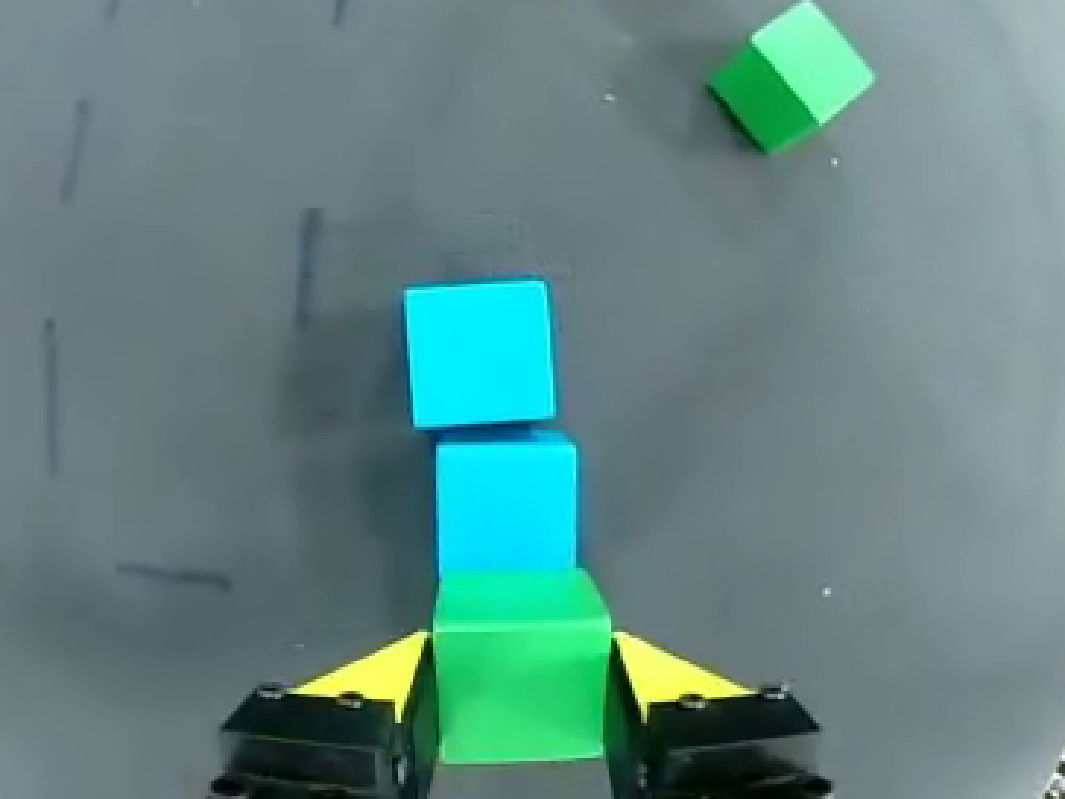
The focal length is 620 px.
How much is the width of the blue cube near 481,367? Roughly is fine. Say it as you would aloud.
three centimetres

